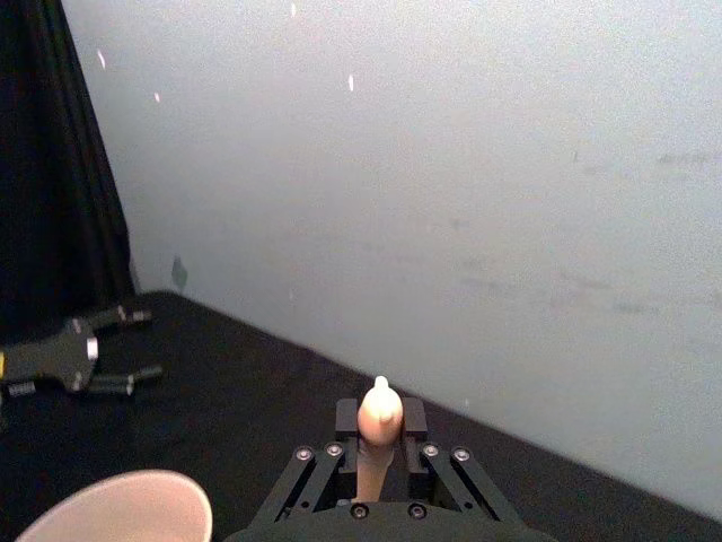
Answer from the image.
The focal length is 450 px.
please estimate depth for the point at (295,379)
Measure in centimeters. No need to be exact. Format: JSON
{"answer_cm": 58}
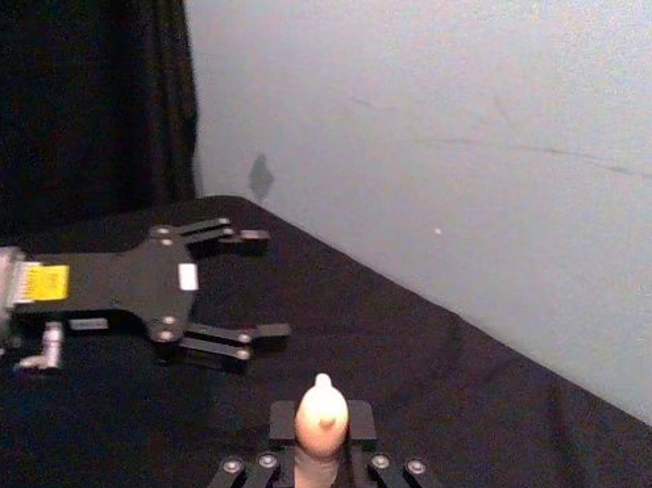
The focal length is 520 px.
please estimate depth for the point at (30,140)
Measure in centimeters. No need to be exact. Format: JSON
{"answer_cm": 79}
